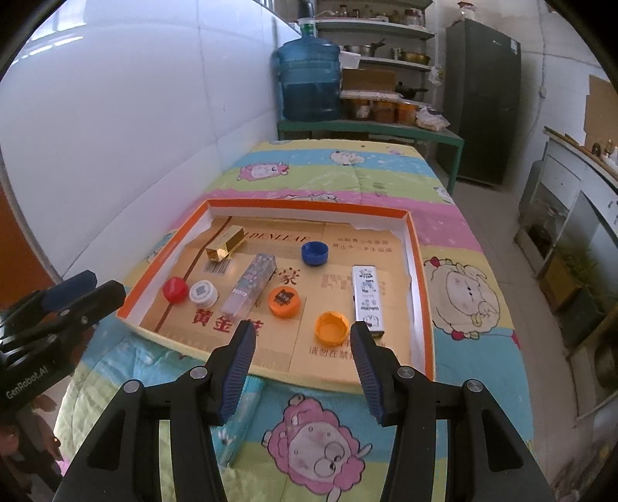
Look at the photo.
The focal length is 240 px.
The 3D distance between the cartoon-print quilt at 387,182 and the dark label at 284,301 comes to 34 cm.
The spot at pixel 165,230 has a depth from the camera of 36 cm.
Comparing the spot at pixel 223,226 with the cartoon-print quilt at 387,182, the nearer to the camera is the spot at pixel 223,226.
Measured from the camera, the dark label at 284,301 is 22 cm away.
